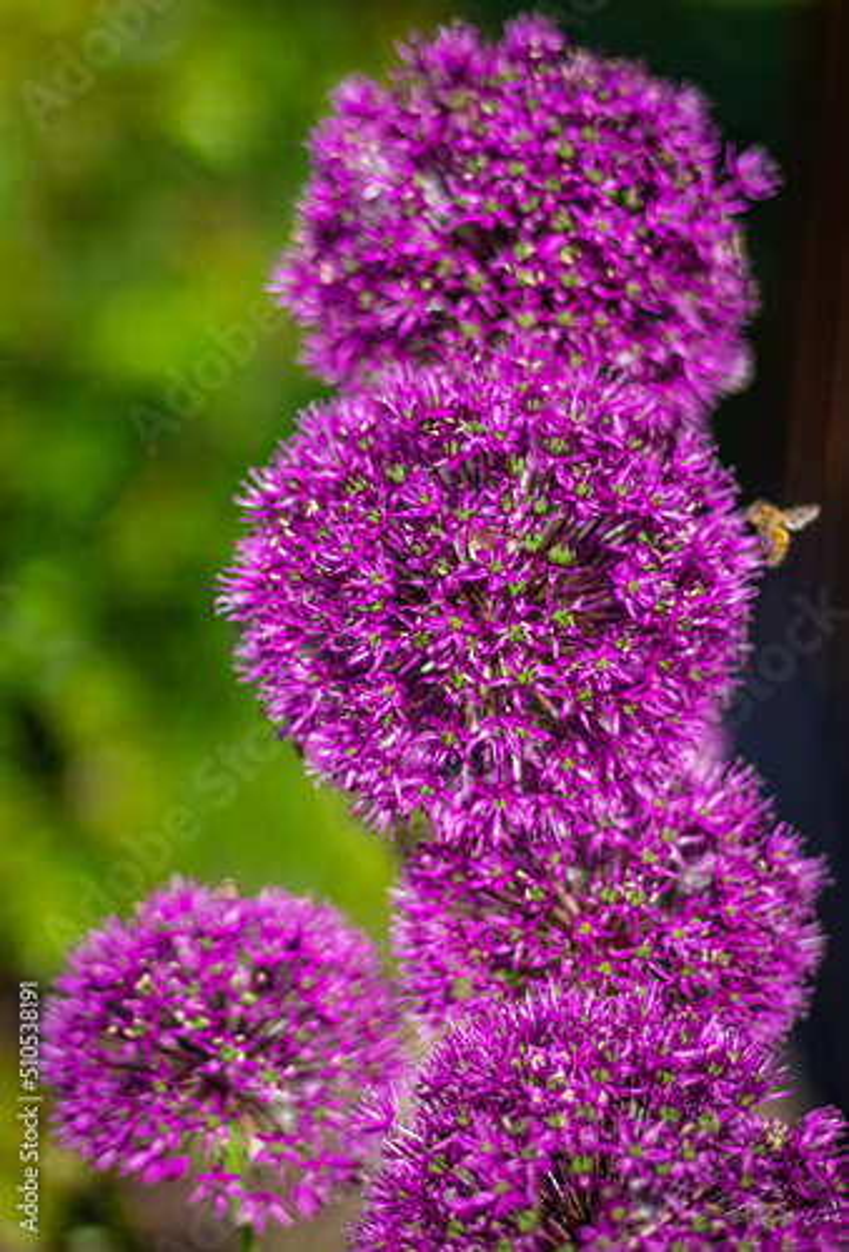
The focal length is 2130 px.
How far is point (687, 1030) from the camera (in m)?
0.354
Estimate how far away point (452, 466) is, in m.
0.373
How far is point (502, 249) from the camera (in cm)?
39.8
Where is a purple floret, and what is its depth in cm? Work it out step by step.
Location: (492, 584)
Edge pixels: (231, 614), (757, 549)
Span in the image = √((757 - 231)² + (614 - 549)²) = 530 px
Actual span ≈ 9.3 cm
Distance from the camera = focal length × actual span / span in the image = 2130 × 9.3 / 530 = 37.4 cm
